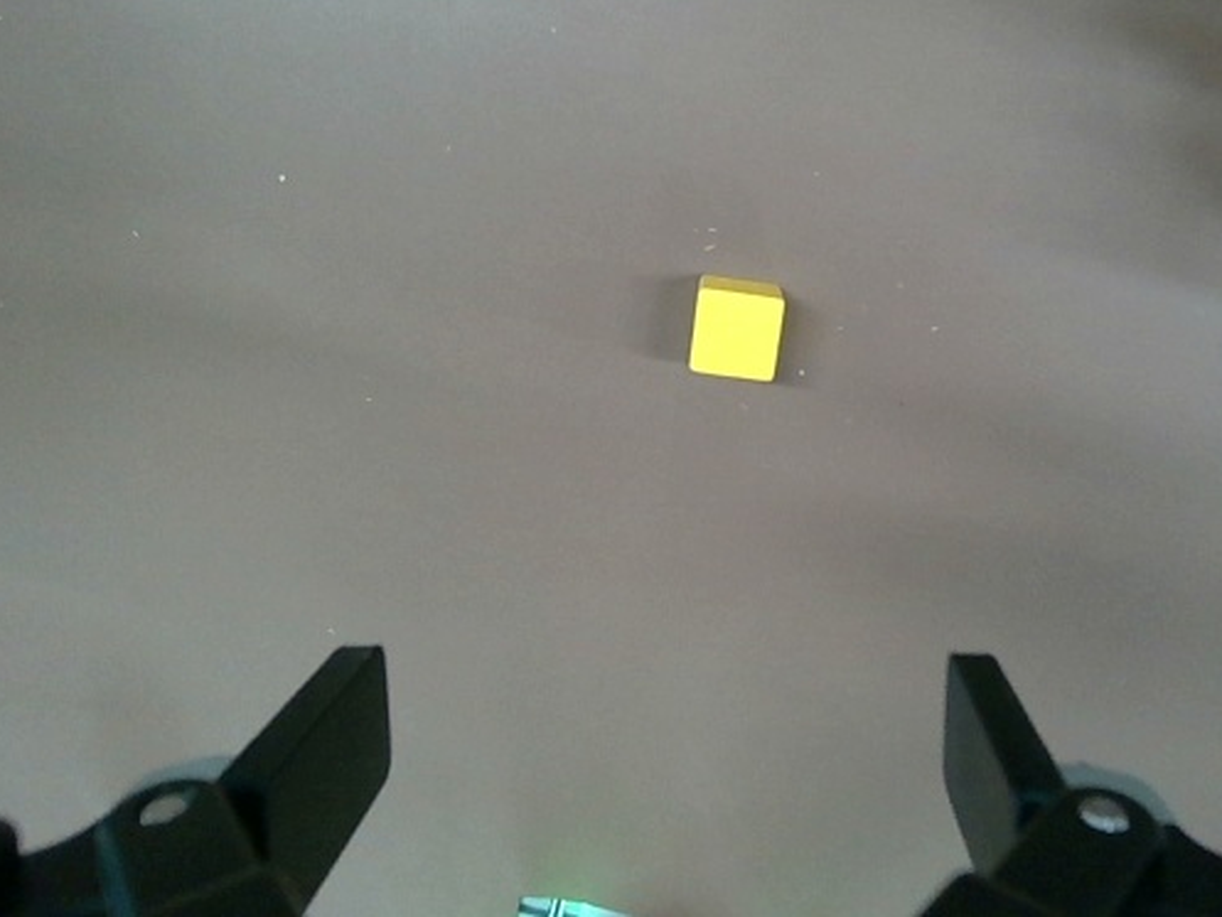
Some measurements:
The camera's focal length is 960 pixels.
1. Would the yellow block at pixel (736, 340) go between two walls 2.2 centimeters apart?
Nope.
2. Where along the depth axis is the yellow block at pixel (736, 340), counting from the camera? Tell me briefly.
The distance from the camera to the yellow block at pixel (736, 340) is 21.4 inches.
